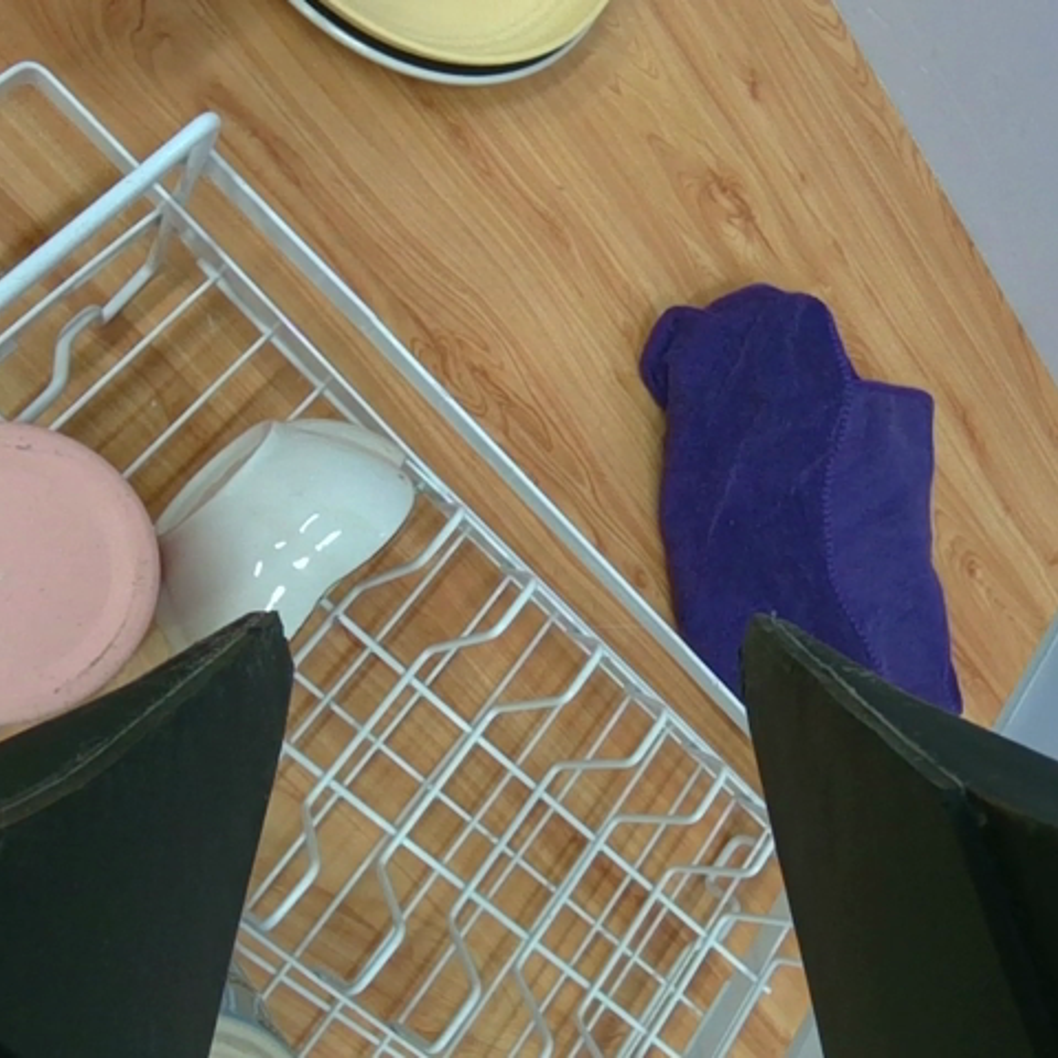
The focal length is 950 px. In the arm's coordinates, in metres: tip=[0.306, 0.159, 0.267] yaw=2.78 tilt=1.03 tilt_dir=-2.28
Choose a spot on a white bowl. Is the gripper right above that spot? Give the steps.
White bowl: at (283, 516)
Going straight down, the gripper lands at: (203, 601)
Offset right in the picture ≈ -0.001 m
Offset up in the picture ≈ 0.025 m
Picture right, in the arm's axes = (cos(yaw), sin(yaw)) = (cos(2.78), sin(2.78)) = (-0.935, 0.354)
Picture up, in the arm's axes = (-sin(yaw), cos(yaw)) = (-0.354, -0.935)
Move = offset right × picture right + offset up × picture up = -0.001 × (-0.935, 0.354) + 0.025 × (-0.354, -0.935) = (-0.008, -0.024) m
New position = tip + move = (0.306, 0.159) + (-0.008, -0.024) = (0.298, 0.135) m
Distance to move = √((-0.008)² + (-0.024)²) = 0.025 m
Lined up (within 0.02 m)? 0.025 ≥ 0.02, so no
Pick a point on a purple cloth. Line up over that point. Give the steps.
Purple cloth: at (796, 441)
Going straight down, the gripper lands at: (203, 601)
Offset right in the picture ≈ 0.293 m
Offset up in the picture ≈ 0.078 m
Picture right, in the arm's axes = (cos(yaw), sin(yaw)) = (cos(2.78), sin(2.78)) = (-0.935, 0.354)
Picture up, in the arm's axes = (-sin(yaw), cos(yaw)) = (-0.354, -0.935)
Move = offset right × picture right + offset up × picture up = 0.293 × (-0.935, 0.354) + 0.078 × (-0.354, -0.935) = (-0.302, 0.031) m
New position = tip + move = (0.306, 0.159) + (-0.302, 0.031) = (0.004, 0.190) m
Distance to move = √((-0.302)² + 0.031²) = 0.304 m
Lined up already (within 0.02 m)? 0.304 ≥ 0.02, so no
